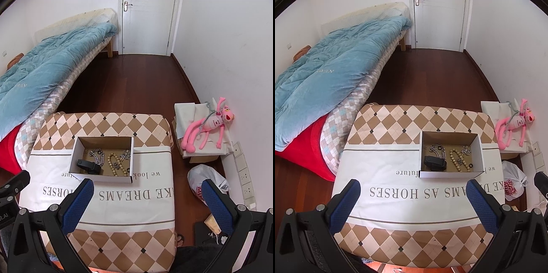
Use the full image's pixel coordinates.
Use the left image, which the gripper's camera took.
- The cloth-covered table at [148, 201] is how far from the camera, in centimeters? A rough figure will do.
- 34 centimeters
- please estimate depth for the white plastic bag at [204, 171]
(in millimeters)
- 712 millimeters
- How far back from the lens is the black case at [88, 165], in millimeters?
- 350 millimeters
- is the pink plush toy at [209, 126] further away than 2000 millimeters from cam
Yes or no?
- No
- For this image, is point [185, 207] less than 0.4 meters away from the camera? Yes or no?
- No
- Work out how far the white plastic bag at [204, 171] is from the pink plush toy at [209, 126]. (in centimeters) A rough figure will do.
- 30 centimeters
